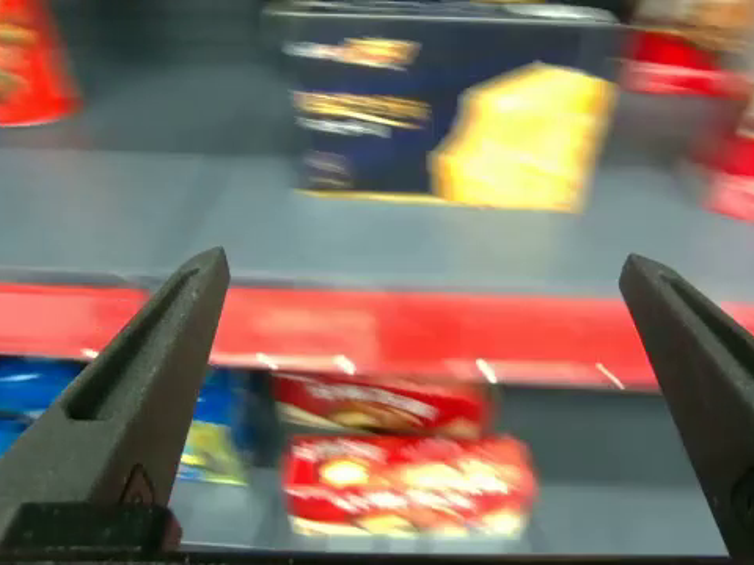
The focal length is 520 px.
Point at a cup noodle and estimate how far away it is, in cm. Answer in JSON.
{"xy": [371, 485], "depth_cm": 49.0}
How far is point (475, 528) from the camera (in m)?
0.522
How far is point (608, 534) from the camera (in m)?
0.548
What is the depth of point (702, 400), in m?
0.096
